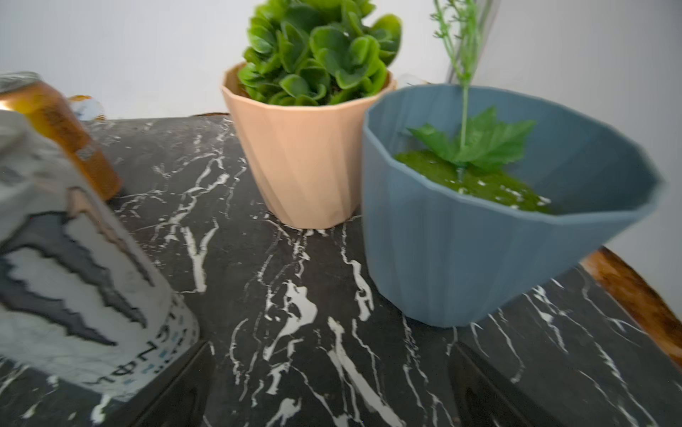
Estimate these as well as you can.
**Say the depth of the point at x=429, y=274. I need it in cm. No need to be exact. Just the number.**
12

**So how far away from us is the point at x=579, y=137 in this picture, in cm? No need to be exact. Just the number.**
14

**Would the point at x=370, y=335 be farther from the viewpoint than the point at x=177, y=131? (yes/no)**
No.

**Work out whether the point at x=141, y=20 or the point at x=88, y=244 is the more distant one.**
point at x=141, y=20

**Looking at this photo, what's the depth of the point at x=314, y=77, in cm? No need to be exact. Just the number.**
16

